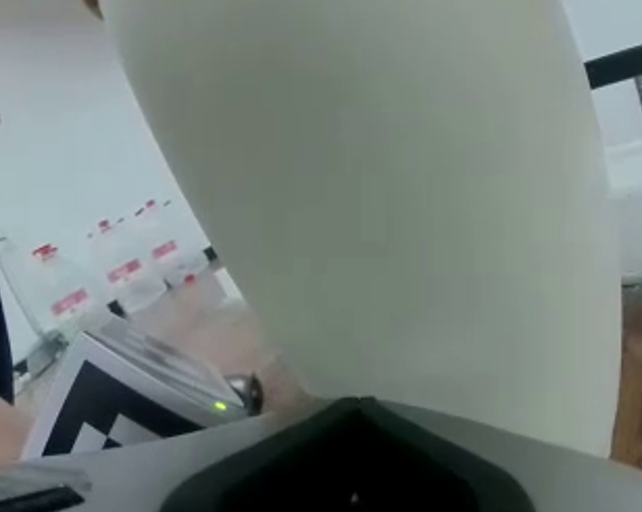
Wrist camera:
Which is closest to the camera between pixel (149, 246) and pixel (294, 423)?

Pixel (294, 423)

Pixel (124, 371) closer than 6.5 cm to the lens?

No

depth from camera for pixel (186, 425)

About 8.3 cm

Is pixel (211, 415) in excess of 13 cm from the lens?

No

Is the distance from the camera to pixel (186, 467) smaller than the distance from the camera to pixel (88, 205)?

Yes

From pixel (294, 423), how far is pixel (124, 371)?

About 5.2 cm

